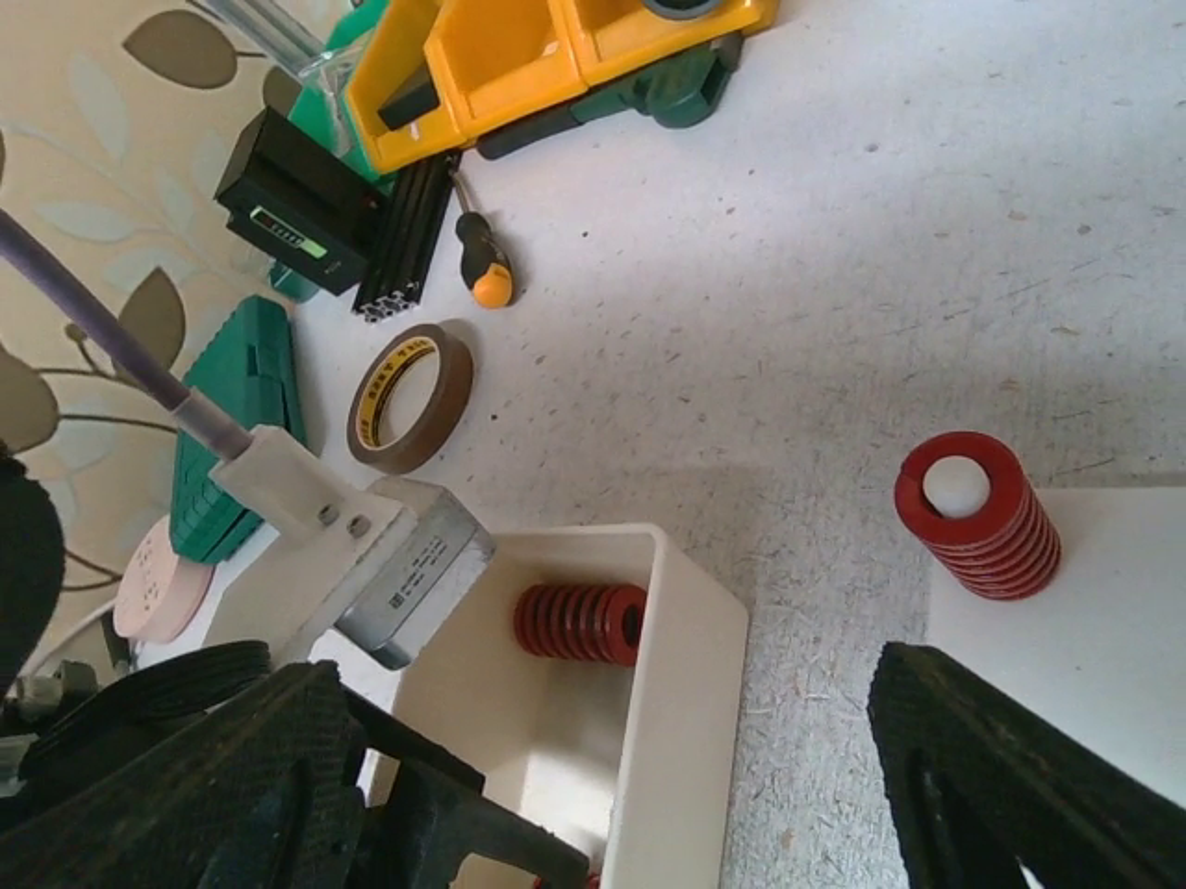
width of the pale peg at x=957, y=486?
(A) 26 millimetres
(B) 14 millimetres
(B) 14 millimetres
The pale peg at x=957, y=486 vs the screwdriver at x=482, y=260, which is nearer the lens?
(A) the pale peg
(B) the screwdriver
(A) the pale peg
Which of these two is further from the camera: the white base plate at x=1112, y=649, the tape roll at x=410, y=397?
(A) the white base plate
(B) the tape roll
(B) the tape roll
